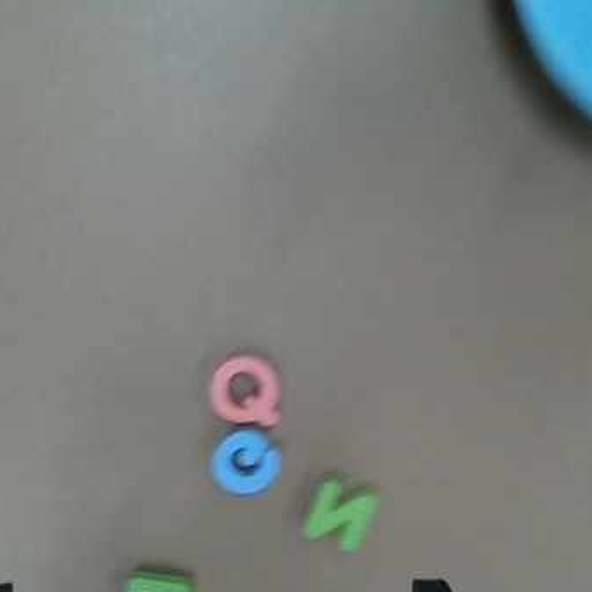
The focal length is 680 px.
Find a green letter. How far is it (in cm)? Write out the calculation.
Pixel: (329, 512)
Edge pixels: (312, 504), (368, 524)
Apparent size = sqrt((368 - 312)**2 + (524 - 504)**2) = 59 px
Real size ~ 3.1 cm
Distance from the camera = focal length * real size / apparent size = 680 * 3.1 / 59 = 35.7 cm
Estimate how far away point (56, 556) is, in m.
0.339
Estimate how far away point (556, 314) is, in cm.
34.6
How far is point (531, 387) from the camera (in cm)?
35.0
